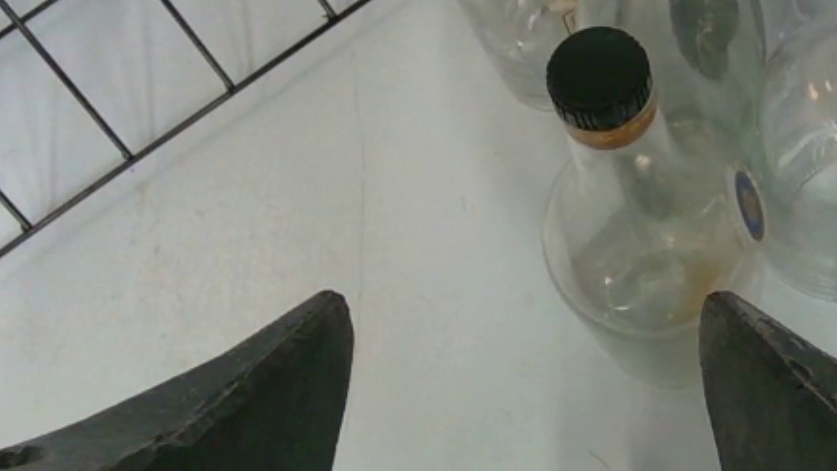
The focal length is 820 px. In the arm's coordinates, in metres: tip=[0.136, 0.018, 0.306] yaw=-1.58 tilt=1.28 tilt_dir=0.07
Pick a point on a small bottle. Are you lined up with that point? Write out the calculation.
Small bottle: pixel (655, 219)
Where the gripper would land if lowered straight down: (676, 454)
Gap right in the picture: about 0.013 m (as if seen from straight overhead; perspective puts the point's pixel left of the landing spot)
Gap up in the picture: about 0.060 m
Picture right, in the arm's axes = (cos(yaw), sin(yaw)) = (cos(-1.58), sin(-1.58)) = (-0.009, -1.000)
Picture up, in the arm's axes = (-sin(yaw), cos(yaw)) = (1.000, -0.009)
Move = gap right * picture right + gap up * picture up = 0.013 * (-0.009, -1.000) + 0.060 * (1.000, -0.009) = (0.060, -0.014) m
Target = tip + move = (0.136, 0.018) + (0.060, -0.014) = (0.196, 0.004) m
Length of the move = sqrt(0.060^2 + (-0.014)^2) = 0.062 m
Lined up (within 0.02 m)? 0.062 >= 0.02, so no
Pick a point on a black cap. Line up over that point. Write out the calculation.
Black cap: pixel (598, 71)
Where the gripper would land if lowered straight down: (676, 454)
Gap right in the picture: about 0.008 m (as if seen from straight overhead; perspective puts the point's pixel left of the landing spot)
Gap up in the picture: about 0.075 m
Picture right, in the arm's axes = (cos(yaw), sin(yaw)) = (cos(-1.58), sin(-1.58)) = (-0.009, -1.000)
Picture up, in the arm's axes = (-sin(yaw), cos(yaw)) = (1.000, -0.009)
Move = gap right * picture right + gap up * picture up = 0.008 * (-0.009, -1.000) + 0.075 * (1.000, -0.009) = (0.075, -0.009) m
Target = tip + move = (0.136, 0.018) + (0.075, -0.009) = (0.211, 0.009) m
Length of the move = sqrt(0.075^2 + (-0.009)^2) = 0.076 m
Lined up before the move (within 0.02 m)? 0.076 >= 0.02, so no
